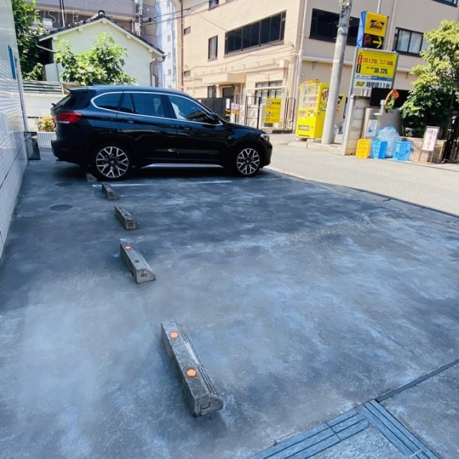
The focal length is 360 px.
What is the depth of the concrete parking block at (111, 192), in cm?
543.8
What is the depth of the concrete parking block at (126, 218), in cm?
430.9
